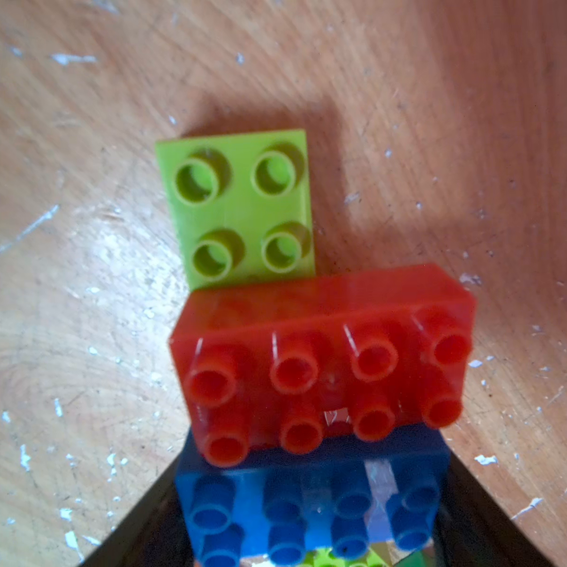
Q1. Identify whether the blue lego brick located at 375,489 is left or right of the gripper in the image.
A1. Right.

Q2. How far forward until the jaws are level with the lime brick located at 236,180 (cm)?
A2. Around 1.0 cm.

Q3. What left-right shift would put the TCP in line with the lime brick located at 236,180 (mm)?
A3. 19 mm left.

